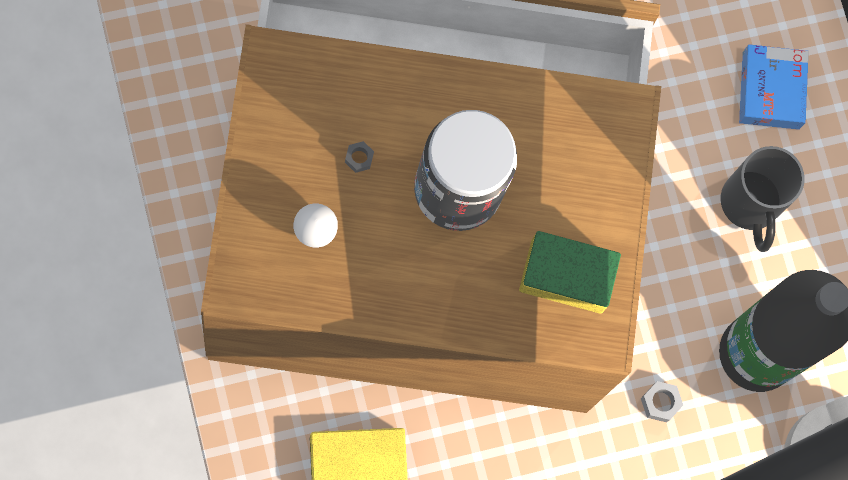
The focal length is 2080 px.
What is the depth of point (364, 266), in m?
2.035
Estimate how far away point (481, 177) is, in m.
1.918
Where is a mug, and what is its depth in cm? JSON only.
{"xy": [762, 192], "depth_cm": 234.8}
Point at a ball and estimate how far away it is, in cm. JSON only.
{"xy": [315, 225], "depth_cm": 199.7}
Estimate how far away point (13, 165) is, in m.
3.156
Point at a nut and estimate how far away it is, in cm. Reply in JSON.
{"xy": [362, 148], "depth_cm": 205.0}
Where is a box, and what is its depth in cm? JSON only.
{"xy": [774, 87], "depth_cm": 235.1}
